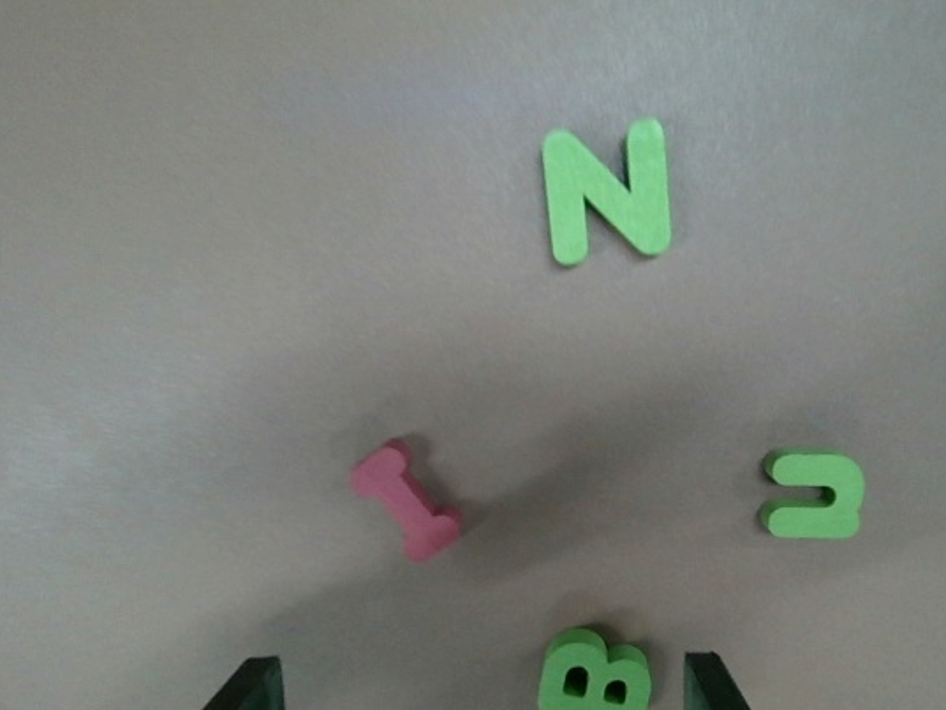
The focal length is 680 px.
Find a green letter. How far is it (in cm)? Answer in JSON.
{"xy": [635, 208], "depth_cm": 16.5}
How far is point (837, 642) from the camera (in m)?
0.20
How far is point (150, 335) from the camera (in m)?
0.18
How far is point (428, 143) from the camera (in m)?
0.17
